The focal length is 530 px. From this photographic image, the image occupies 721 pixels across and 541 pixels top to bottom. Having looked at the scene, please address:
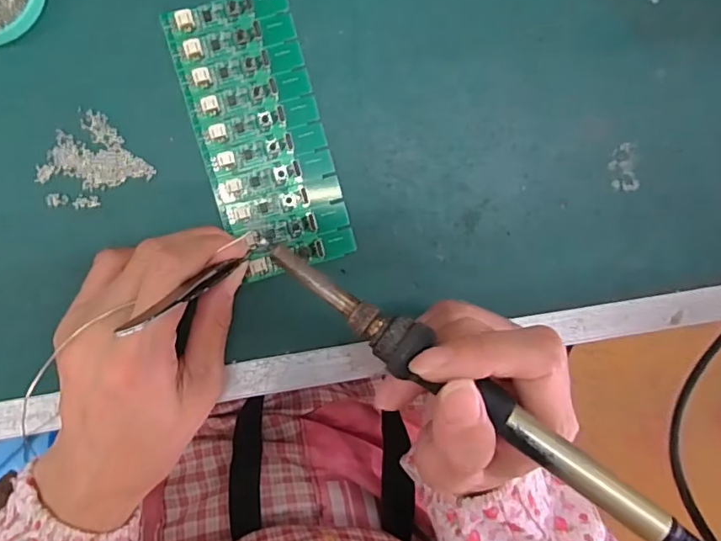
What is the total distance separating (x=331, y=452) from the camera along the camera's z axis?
397 millimetres

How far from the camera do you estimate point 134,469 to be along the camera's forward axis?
226mm

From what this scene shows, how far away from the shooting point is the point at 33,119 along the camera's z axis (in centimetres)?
24.8

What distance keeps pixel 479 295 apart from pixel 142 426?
18.0cm

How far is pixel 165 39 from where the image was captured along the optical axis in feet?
0.837

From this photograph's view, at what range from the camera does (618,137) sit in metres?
0.303

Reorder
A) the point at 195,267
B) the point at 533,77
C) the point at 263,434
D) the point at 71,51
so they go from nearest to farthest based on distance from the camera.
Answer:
1. the point at 195,267
2. the point at 71,51
3. the point at 533,77
4. the point at 263,434

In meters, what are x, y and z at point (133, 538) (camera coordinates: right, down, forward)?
(-0.110, 0.130, 0.251)

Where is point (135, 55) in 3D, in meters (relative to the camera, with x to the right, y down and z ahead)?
(-0.113, -0.107, 0.255)

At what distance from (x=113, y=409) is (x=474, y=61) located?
0.794ft

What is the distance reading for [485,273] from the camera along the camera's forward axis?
29.5cm

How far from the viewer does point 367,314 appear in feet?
0.690

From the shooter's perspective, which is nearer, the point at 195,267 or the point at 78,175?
the point at 195,267

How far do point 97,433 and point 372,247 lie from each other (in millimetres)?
157

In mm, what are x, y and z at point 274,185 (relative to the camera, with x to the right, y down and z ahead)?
(-45, -44, 270)

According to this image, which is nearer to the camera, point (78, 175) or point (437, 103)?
point (78, 175)

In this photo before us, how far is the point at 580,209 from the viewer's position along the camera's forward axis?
30.4 centimetres

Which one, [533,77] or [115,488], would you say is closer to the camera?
[115,488]

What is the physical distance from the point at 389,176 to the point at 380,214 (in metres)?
0.021

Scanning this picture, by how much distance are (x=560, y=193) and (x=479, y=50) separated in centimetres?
8.9

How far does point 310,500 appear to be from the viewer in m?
0.383

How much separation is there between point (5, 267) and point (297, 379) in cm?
15.9

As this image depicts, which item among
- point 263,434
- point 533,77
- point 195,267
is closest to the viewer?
point 195,267
